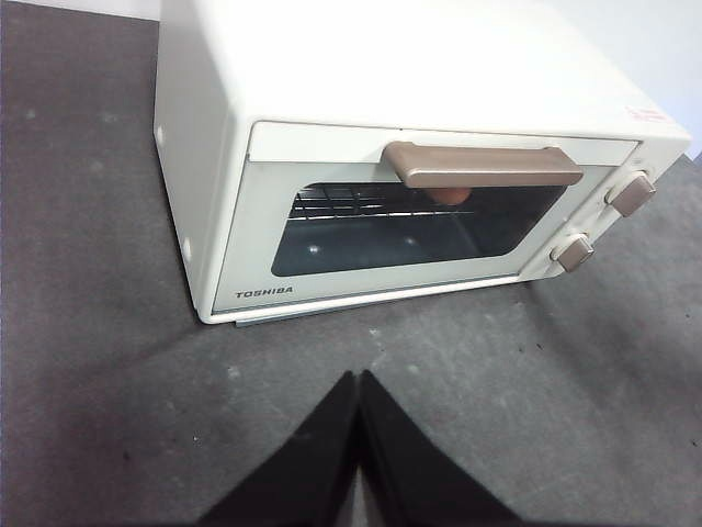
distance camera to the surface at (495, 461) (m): 0.386
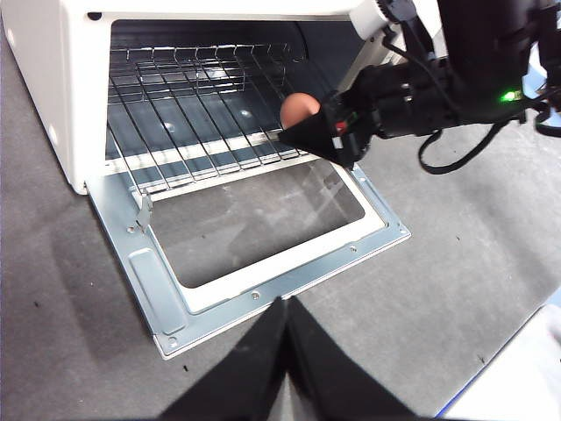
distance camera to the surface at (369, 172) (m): 0.552
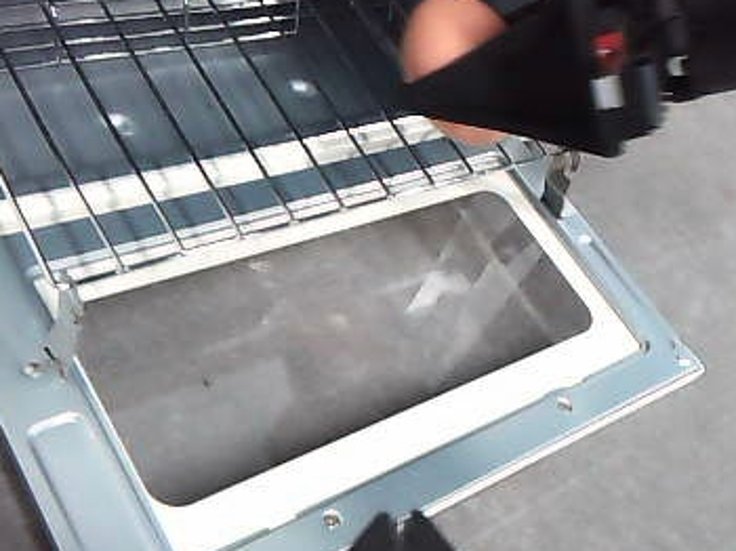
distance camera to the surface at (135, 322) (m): 0.404
